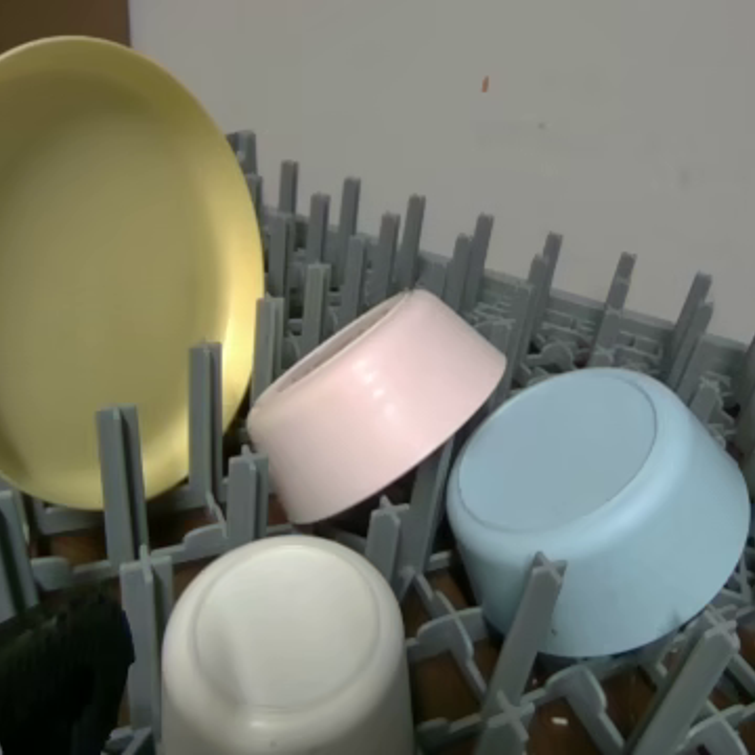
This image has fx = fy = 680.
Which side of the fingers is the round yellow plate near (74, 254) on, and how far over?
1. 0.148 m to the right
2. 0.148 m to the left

2

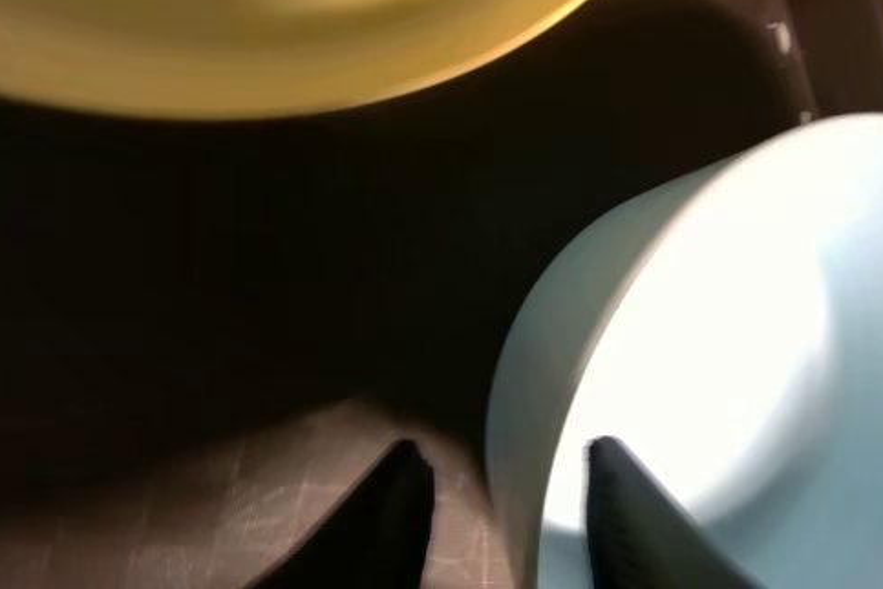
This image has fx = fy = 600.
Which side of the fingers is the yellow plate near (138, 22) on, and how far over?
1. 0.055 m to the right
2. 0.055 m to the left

2

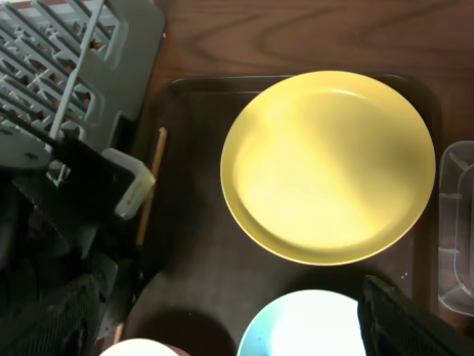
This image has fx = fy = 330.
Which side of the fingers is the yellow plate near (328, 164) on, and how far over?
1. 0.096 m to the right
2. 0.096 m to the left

1

